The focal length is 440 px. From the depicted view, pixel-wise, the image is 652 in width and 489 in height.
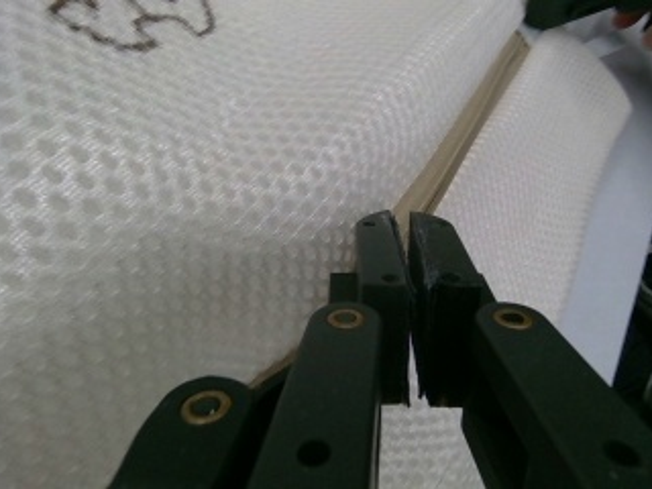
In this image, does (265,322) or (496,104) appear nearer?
(265,322)

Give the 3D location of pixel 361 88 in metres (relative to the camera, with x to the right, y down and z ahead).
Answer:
(0.012, -0.052, 0.147)

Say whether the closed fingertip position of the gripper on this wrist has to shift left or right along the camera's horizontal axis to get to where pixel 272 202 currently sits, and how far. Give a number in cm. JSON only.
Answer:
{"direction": "left", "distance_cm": 3.2}

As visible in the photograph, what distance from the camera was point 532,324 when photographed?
7.0 cm

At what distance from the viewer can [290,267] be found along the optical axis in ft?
0.366

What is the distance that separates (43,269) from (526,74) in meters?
0.209

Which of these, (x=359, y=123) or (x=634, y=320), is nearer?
(x=359, y=123)

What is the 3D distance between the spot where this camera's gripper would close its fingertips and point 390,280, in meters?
0.026

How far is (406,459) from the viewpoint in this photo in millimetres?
122

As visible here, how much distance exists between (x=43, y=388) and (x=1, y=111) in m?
0.061

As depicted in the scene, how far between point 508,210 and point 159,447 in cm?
16.1

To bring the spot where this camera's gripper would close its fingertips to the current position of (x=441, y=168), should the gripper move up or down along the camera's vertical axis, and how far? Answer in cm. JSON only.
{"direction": "up", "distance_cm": 3.1}

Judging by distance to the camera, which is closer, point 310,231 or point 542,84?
point 310,231

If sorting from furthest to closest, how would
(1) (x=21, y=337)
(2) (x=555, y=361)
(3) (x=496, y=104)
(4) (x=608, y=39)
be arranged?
(4) (x=608, y=39) → (3) (x=496, y=104) → (1) (x=21, y=337) → (2) (x=555, y=361)

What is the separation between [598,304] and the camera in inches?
8.20

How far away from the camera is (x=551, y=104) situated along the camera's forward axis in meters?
0.206

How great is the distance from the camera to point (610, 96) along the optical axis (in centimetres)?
22.5

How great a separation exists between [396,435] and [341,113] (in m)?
0.098

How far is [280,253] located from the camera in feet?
0.353

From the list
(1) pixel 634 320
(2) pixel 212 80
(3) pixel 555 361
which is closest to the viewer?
(3) pixel 555 361

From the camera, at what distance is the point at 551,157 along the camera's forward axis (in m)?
0.198

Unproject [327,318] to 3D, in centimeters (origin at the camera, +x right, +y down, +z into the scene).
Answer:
(0.0, 1.3, 7.5)

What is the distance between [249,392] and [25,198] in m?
0.072

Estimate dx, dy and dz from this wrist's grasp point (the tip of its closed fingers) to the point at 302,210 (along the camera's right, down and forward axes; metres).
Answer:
(-0.024, -0.011, 0.015)

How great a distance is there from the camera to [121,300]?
92 mm

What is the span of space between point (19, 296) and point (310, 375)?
0.072 meters

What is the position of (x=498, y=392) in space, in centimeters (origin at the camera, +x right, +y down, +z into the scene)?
(2.5, 2.2, 6.3)
